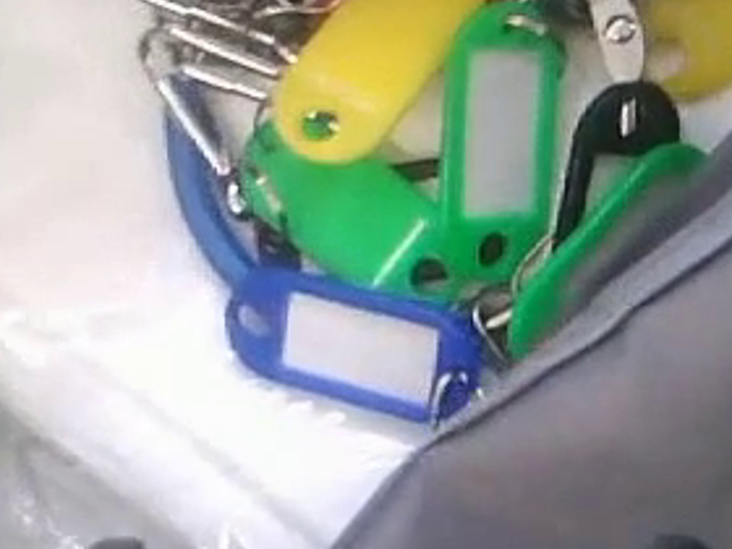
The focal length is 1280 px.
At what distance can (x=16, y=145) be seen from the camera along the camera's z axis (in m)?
0.246

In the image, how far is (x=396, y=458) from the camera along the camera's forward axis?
9.24 inches

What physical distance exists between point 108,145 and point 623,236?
98 millimetres

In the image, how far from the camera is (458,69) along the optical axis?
222 millimetres

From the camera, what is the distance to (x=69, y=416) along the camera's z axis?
0.806 feet

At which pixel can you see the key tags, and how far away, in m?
(505, 134), 0.223 m

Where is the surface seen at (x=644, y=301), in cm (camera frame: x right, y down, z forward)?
(3.9, 0.4, 18.1)

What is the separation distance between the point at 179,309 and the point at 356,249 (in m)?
0.038

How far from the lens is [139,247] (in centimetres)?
24.3

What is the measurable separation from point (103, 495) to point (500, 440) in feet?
0.295

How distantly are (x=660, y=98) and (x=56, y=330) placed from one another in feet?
0.392

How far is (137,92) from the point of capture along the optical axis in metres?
0.243

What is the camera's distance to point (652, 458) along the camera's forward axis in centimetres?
18.9

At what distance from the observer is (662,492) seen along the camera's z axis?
191 millimetres

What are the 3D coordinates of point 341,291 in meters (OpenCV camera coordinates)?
(-0.004, 0.003, 0.229)
